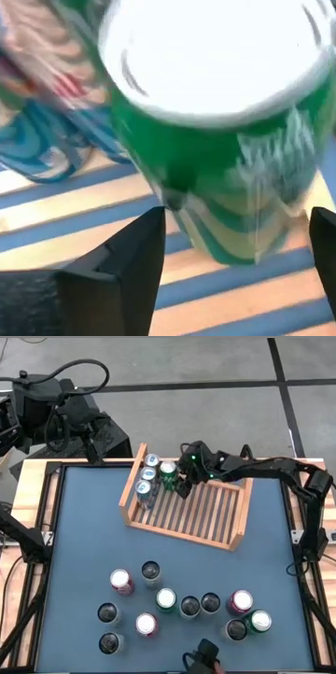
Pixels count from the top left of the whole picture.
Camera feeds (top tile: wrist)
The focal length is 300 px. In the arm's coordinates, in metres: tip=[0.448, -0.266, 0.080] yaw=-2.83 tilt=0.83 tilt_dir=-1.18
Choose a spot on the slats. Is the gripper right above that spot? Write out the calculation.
Slats: at (127, 190)
Going straight down, the gripper lands at: (242, 220)
Error right in the picture ≈ -0.071 m
Error up in the picture ≈ 0.042 m
Picture right, in the arm's axes = (cos(yaw), sin(yaw)) = (cos(-2.83), sin(-2.83)) = (-0.952, -0.307)
Picture up, in the arm's axes = (-sin(yaw), cos(yaw)) = (0.307, -0.952)
Move = error right * picture right + error up * picture up = -0.071 * (-0.952, -0.307) + 0.042 * (0.307, -0.952) = (0.080, -0.018) m
Goal = tip + move = (0.448, -0.266) + (0.080, -0.018) = (0.528, -0.284) m
Length of the move = sqrt(0.080^2 + (-0.018)^2) = 0.082 m
Lined up (within 0.02 m)? 0.082 >= 0.02, so no
